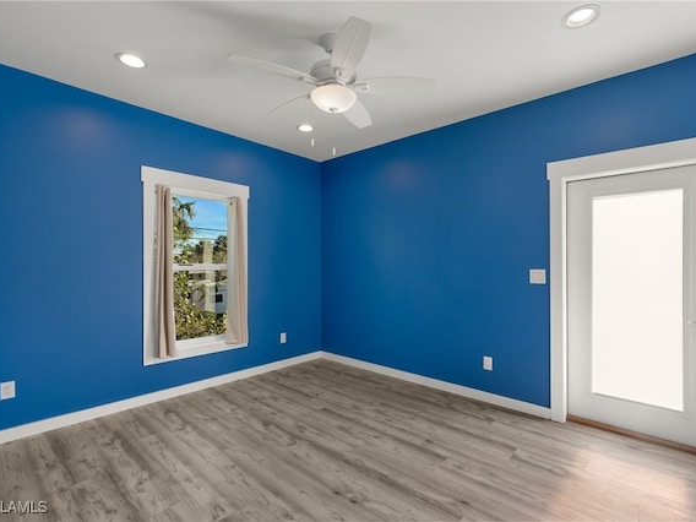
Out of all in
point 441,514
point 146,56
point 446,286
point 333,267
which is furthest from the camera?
point 333,267

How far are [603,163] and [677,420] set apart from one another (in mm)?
1975

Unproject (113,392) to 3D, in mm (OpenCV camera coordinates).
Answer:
(-2095, 1178, 3167)

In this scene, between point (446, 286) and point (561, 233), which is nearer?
point (561, 233)

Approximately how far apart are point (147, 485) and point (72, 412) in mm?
1323

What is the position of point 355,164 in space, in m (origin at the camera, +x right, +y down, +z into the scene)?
(0.11, -1.27, 4.60)

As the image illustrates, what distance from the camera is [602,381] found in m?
2.83

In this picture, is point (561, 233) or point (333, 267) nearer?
point (561, 233)

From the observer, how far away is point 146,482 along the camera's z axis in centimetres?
218

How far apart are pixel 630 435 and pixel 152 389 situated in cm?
414

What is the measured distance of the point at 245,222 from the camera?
416cm

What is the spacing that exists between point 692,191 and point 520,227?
1.16 m

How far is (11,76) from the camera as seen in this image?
2.67 m

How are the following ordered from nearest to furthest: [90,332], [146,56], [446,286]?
[146,56]
[90,332]
[446,286]

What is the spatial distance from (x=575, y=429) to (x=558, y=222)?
1702 millimetres

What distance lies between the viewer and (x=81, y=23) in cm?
215

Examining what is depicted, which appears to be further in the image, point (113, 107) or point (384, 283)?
point (384, 283)

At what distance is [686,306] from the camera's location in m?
2.45

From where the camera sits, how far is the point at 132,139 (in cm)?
329

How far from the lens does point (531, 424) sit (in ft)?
9.47

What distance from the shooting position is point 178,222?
149 inches

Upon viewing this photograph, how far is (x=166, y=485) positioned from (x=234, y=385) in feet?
5.70

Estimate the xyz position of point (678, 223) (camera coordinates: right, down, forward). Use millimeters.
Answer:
(2404, -271, 2490)
